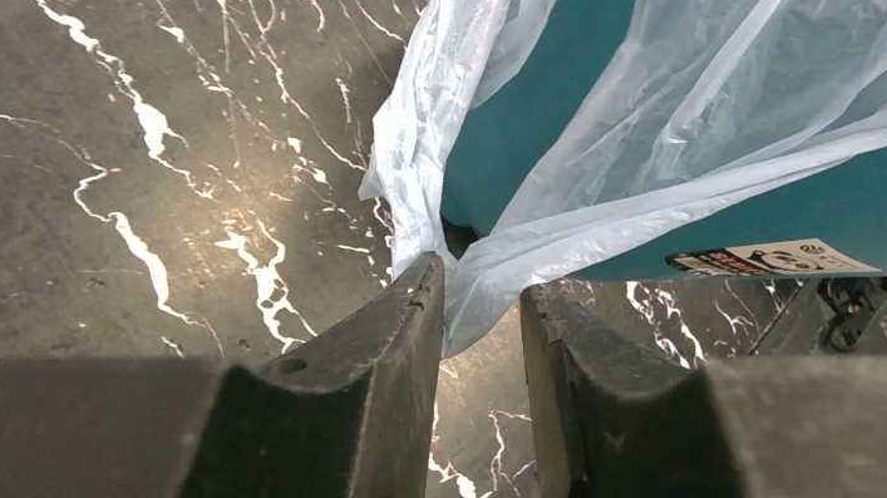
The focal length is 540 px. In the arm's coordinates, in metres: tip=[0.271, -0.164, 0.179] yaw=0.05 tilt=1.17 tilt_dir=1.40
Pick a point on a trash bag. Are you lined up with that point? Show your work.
Trash bag: at (802, 55)
Spot straight below the gripper: (479, 266)
Gap right in the image: about 0.040 m
Gap up in the image: about 0.039 m
Image right, in the arm's axes = (cos(yaw), sin(yaw)) = (cos(0.05), sin(0.05)) = (0.999, 0.050)
Image up, in the arm's axes = (-sin(yaw), cos(yaw)) = (-0.050, 0.999)
Move = gap right * image right + gap up * image up = 0.040 * (0.999, 0.050) + 0.039 * (-0.050, 0.999) = (0.038, 0.041) m
New position = tip + move = (0.271, -0.164) + (0.038, 0.041) = (0.309, -0.123) m
Length of the move = sqrt(0.038^2 + 0.041^2) = 0.056 m
Lined up (within 0.02 m)? 0.056 >= 0.02, so no
